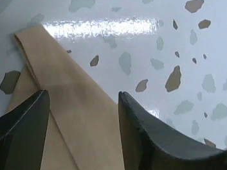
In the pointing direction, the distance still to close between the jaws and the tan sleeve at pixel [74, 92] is 0.030 m.
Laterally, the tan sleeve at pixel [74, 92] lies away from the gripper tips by 0.009 m left.
